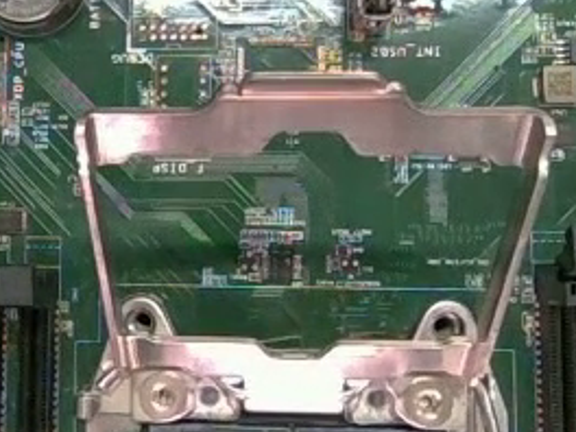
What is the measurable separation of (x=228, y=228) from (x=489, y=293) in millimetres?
48

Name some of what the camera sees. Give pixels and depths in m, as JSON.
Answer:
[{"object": "cpu cover", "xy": [317, 118], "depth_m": 0.114}]

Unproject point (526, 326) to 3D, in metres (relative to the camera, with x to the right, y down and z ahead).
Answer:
(0.042, 0.019, 0.163)

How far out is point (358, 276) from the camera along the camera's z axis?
16.4 centimetres

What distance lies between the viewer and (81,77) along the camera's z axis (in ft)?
0.533

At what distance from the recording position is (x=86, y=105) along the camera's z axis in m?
0.162

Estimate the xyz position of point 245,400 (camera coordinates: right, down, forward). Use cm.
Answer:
(-0.8, 3.2, 15.6)

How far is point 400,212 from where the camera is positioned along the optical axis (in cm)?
16.4

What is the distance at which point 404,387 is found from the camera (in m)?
0.157

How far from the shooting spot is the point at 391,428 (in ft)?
0.521

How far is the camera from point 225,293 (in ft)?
0.533

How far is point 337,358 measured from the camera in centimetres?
15.7

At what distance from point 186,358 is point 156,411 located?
11 millimetres

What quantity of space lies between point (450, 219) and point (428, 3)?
4.1cm
